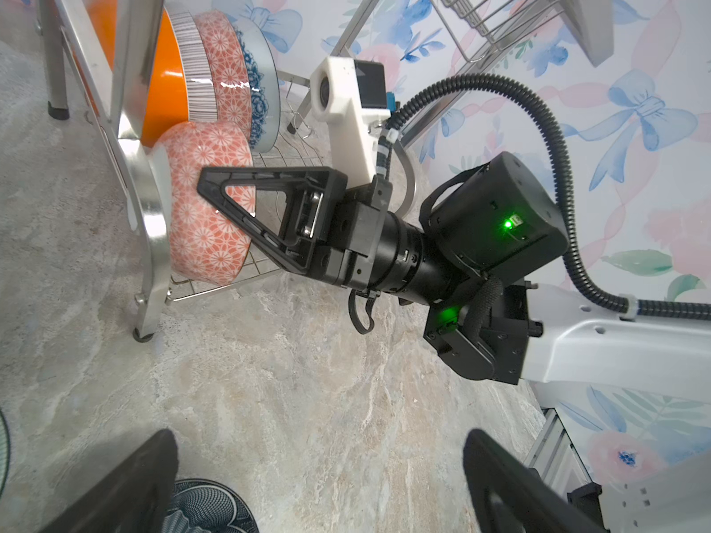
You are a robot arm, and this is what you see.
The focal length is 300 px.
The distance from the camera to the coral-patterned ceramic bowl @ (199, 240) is 19.2 centimeters.
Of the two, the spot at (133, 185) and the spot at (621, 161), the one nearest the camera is the spot at (133, 185).
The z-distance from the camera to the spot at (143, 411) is 22.6 centimeters.
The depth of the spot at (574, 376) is 24.9 centimeters.
